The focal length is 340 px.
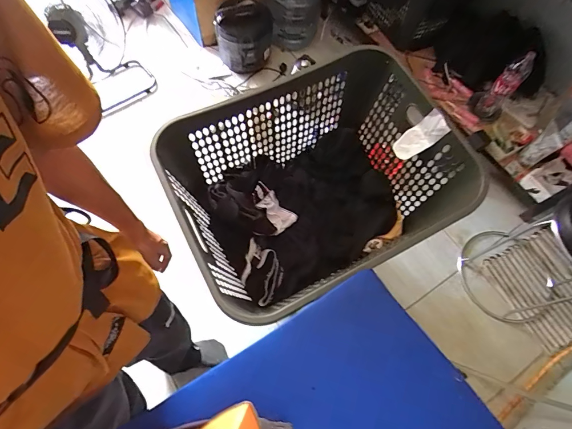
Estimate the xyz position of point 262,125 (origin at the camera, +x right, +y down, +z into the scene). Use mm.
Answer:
(-56, -211, 812)

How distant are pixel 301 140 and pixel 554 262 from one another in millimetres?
1166

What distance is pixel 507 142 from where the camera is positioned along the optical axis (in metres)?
1.417

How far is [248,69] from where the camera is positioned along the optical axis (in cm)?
176.2

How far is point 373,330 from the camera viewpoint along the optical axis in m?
0.540

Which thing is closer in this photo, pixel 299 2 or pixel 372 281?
pixel 372 281

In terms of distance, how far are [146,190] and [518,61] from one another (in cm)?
166.8

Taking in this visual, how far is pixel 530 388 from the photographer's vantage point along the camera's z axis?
1.212m

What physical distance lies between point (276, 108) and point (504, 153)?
1171 millimetres

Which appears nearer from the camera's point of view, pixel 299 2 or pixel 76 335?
pixel 76 335

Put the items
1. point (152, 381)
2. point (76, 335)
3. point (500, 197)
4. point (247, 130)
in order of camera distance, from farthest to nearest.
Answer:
point (500, 197) → point (152, 381) → point (247, 130) → point (76, 335)

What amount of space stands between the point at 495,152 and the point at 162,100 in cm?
156.0

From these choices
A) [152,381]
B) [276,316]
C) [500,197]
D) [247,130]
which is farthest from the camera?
[500,197]

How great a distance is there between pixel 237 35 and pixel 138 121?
64.2cm

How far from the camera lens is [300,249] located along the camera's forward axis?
875 mm

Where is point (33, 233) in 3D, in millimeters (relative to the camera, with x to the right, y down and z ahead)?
(-187, 14, 254)

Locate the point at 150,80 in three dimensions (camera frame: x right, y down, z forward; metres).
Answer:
(-0.679, -0.676, 1.729)

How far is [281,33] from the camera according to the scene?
179.3cm

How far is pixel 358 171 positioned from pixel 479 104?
0.959 metres

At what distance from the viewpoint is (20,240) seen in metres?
0.241

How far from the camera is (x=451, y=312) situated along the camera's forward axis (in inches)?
52.04

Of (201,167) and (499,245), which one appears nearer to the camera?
(201,167)

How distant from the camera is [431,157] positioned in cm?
74.7
